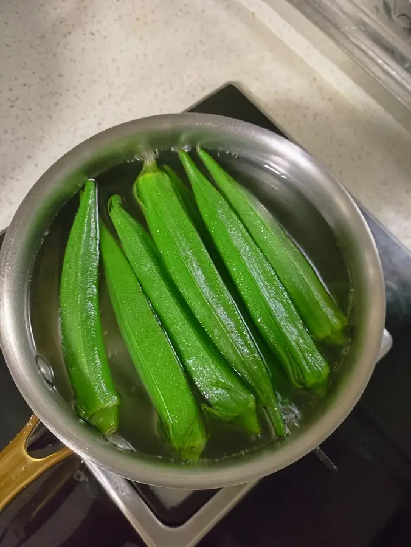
1. What distance is the spot at pixel (22, 347) from the camera at?
About 31.8 centimetres from the camera.
2. What distance is the spot at pixel (73, 34) from the camera at?
About 42.7 centimetres from the camera.
3. What distance is the spot at pixel (236, 276) from the camera at?
About 34.8 centimetres from the camera.
